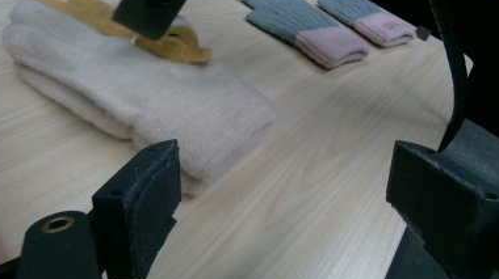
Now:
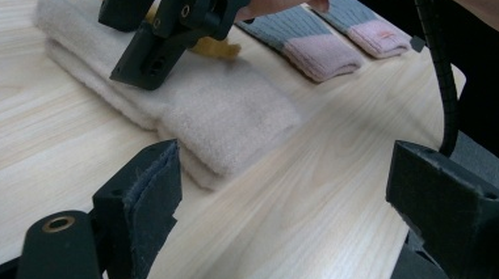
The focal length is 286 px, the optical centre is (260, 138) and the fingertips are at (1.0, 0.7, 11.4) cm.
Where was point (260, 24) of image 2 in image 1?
[273, 20]
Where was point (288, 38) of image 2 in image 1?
[299, 31]
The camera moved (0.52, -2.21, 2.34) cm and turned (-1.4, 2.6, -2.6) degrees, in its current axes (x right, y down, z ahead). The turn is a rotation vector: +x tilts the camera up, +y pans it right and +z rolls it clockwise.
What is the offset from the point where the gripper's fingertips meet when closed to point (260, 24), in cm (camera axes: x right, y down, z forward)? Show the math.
Same point in image 1: (273, 20)
Lens distortion: small
Corrected for the turn = (273, 20) rotated by (1.4, -2.6, 2.6) degrees = (266, 12)
Disparity in y = 12 - 24 = -12 px
Pixels from centre = 12 - 138 = -126 px
Depth = (focal length * move down - pixels from centre * move ahead) / disparity = (286 * (-2.21) - (-126) * 2.34) / (-12) = (-632.06 - (-294.84)) / (-12) = -337.22 / (-12) = 28.1 cm
Right of the camera ~ 0.0 cm
Down from the camera ~ -11.4 cm
From the fingertips = (right, down, depth) - fingertips = (0.0, -11.4, 28.1) - (1.0, 0.7, 11.4) = (-1.0, -12.1, 16.7) cm
Would closing now pinch that exact spot? no
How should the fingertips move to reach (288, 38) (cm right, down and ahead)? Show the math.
Same point in image 1: (299, 31)
Lens distortion: small
Corrected for the turn = (299, 31) rotated by (1.4, -2.6, 2.6) degrees = (291, 25)
Disparity in y = 25 - 38 = -13 px
Pixels from centre = 25 - 138 = -113 px
Depth = (focal length * move down - pixels from centre * move ahead) / disparity = (286 * (-2.21) - (-113) * 2.34) / (-13) = (-632.06 - (-264.42)) / (-13) = -367.64 / (-13) = 28.3 cm
Right of the camera = (x - centre x) * depth / focal length = (288 - 260) * 28.3 / 286 = 2.8 cm
Down from the camera = (y - centre y) * depth / focal length = (38 - 138) * 28.3 / 286 = -9.9 cm
From the fingertips = (right, down, depth) - fingertips = (2.8, -9.9, 28.3) - (1.0, 0.7, 11.4) = (1.8, -10.6, 16.9) cm
Would closing now pinch that exact spot? no
